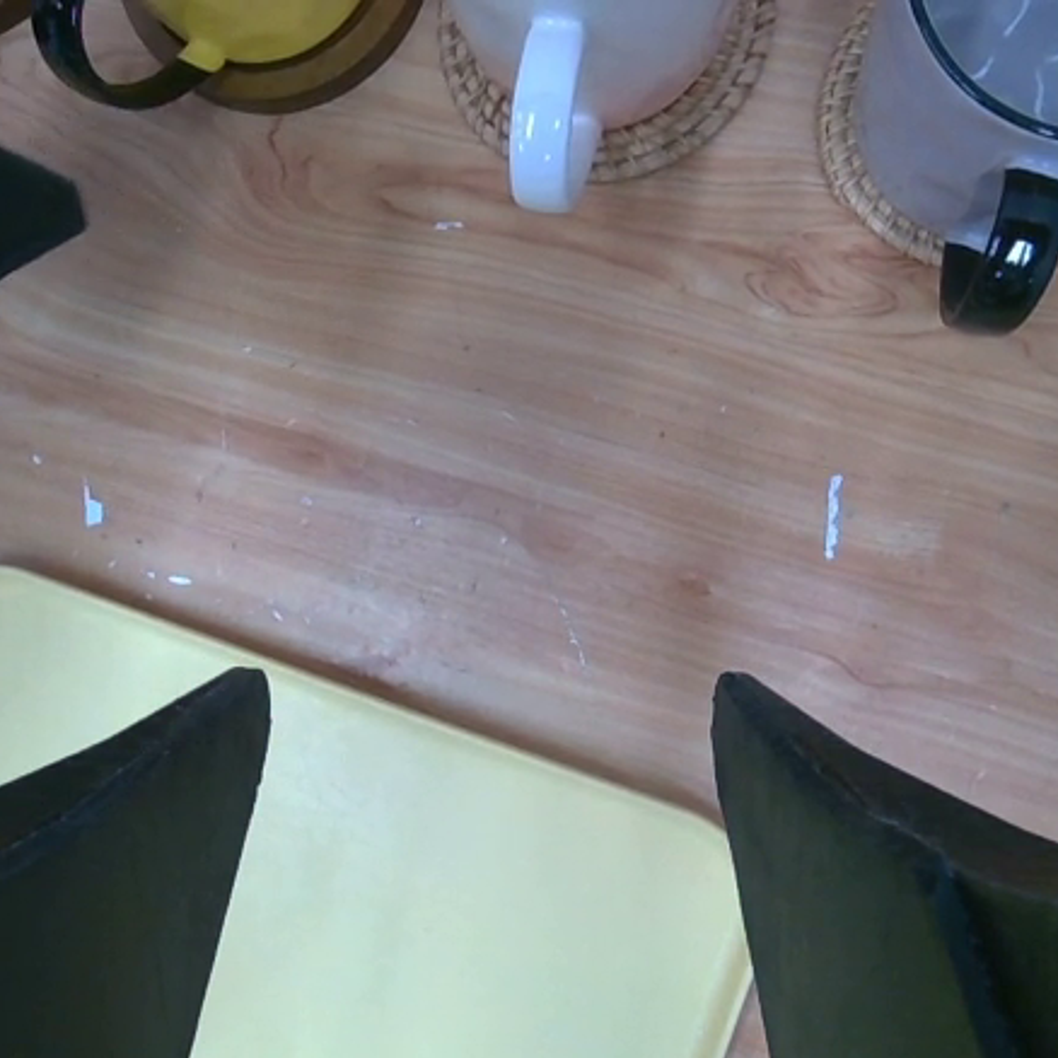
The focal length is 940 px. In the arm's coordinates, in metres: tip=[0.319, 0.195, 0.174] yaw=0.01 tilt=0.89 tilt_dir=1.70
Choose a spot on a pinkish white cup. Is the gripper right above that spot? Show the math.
Pinkish white cup: pixel (593, 37)
Where the gripper would land: (580, 642)
Error right in the image ≈ 0.010 m
Error up in the image ≈ 0.150 m
Image right, in the arm's axes = (cos(yaw), sin(yaw)) = (cos(0.01), sin(0.01)) = (1.000, 0.010)
Image up, in the arm's axes = (-sin(yaw), cos(yaw)) = (-0.010, 1.000)
Move = error right · image right + error up · image up = 0.010 · (1.000, 0.010) + 0.150 · (-0.010, 1.000) = (0.009, 0.150) m
Goal = tip + move = (0.319, 0.195) + (0.009, 0.150) = (0.328, 0.345) m
Distance to move = √(0.009² + 0.150²) = 0.150 m
Lined up (within 0.02 m)? 0.150 ≥ 0.02, so no
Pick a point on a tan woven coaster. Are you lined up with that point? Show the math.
Tan woven coaster: pixel (699, 114)
Where the gripper would land: (580, 642)
Error right in the image ≈ 0.039 m
Error up in the image ≈ 0.165 m
Image right, in the arm's axes = (cos(yaw), sin(yaw)) = (cos(0.01), sin(0.01)) = (1.000, 0.010)
Image up, in the arm's axes = (-sin(yaw), cos(yaw)) = (-0.010, 1.000)
Move = error right · image right + error up · image up = 0.039 · (1.000, 0.010) + 0.165 · (-0.010, 1.000) = (0.037, 0.165) m
Goal = tip + move = (0.319, 0.195) + (0.037, 0.165) = (0.356, 0.360) m
Distance to move = √(0.037² + 0.165²) = 0.169 m
Lined up (within 0.02 m)? 0.169 ≥ 0.02, so no
